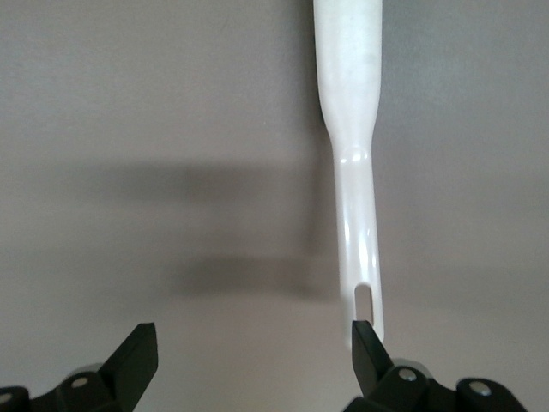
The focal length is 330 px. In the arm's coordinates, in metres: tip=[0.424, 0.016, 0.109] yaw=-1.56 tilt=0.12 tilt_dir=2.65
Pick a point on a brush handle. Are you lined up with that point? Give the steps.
Brush handle: at (353, 172)
Going straight down, the gripper lands at: (269, 251)
Gap right in the picture: about 0.055 m
Gap up in the picture: about 0.070 m
Picture right, in the arm's axes = (cos(yaw), sin(yaw)) = (cos(-1.56), sin(-1.56)) = (0.011, -1.000)
Picture up, in the arm's axes = (-sin(yaw), cos(yaw)) = (1.000, 0.011)
Move = gap right * picture right + gap up * picture up = 0.055 * (0.011, -1.000) + 0.070 * (1.000, 0.011) = (0.071, -0.054) m
Goal = tip + move = (0.424, 0.016) + (0.071, -0.054) = (0.495, -0.038) m
Distance to move = sqrt(0.071^2 + (-0.054)^2) = 0.089 m
Lined up (within 0.02 m)? 0.089 >= 0.02, so no
